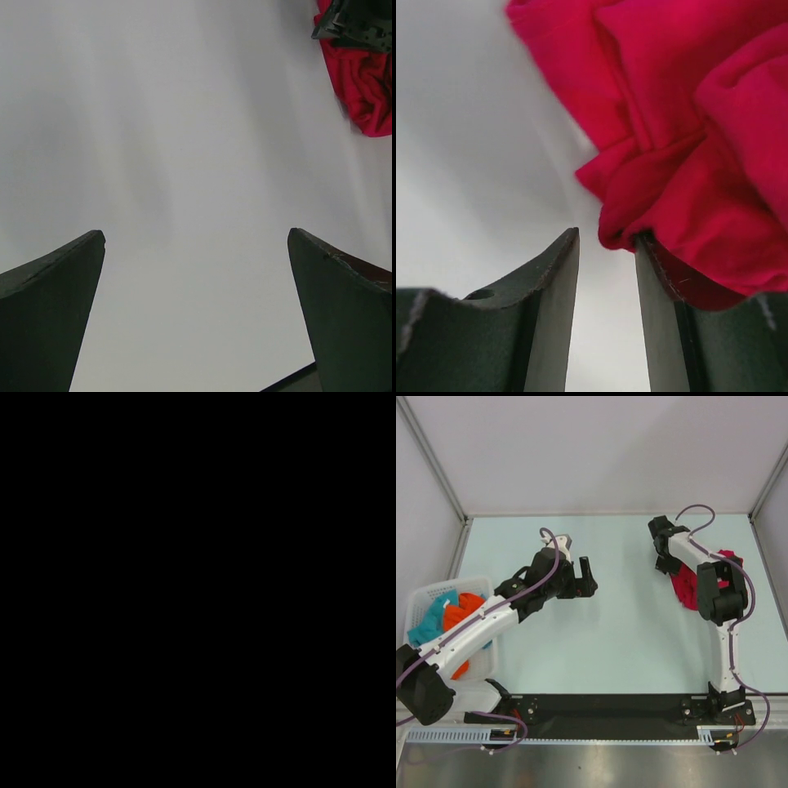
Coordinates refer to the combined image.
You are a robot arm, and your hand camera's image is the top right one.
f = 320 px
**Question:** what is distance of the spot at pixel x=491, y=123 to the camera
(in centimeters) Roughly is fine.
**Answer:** 14

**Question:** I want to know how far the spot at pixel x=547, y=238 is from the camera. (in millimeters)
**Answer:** 160

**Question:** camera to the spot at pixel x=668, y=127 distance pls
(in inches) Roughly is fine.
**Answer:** 5

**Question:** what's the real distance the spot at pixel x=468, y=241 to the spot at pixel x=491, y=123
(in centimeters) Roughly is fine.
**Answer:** 6

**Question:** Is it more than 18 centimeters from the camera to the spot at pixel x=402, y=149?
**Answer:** no

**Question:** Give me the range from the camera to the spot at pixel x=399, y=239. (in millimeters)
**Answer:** 153

